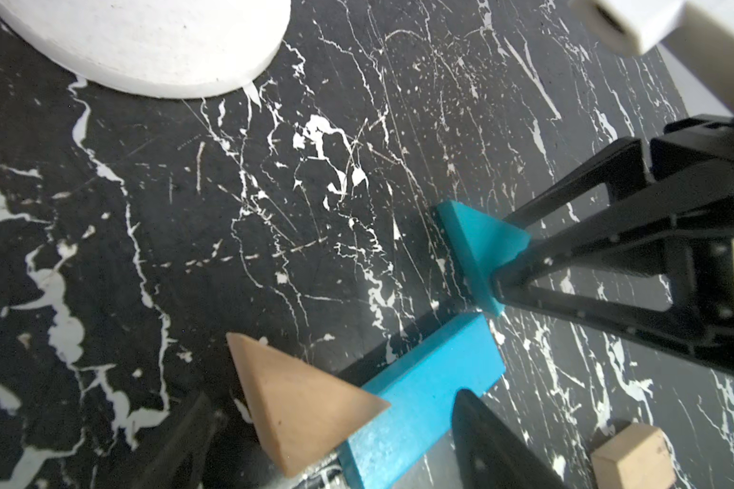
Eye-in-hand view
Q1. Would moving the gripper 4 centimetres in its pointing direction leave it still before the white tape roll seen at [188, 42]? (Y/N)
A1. Y

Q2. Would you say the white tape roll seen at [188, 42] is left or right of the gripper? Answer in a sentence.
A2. Aligning the TCP with the white tape roll seen at [188, 42] requires a shift to the left.

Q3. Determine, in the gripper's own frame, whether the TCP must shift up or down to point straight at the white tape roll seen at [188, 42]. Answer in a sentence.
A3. To aim directly at the white tape roll seen at [188, 42], the end effector must shift, in its own frame, up.

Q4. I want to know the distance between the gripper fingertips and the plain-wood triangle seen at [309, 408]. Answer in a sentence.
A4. The plain-wood triangle seen at [309, 408] is located 0.8 centimetres from the end effector's fingertips.

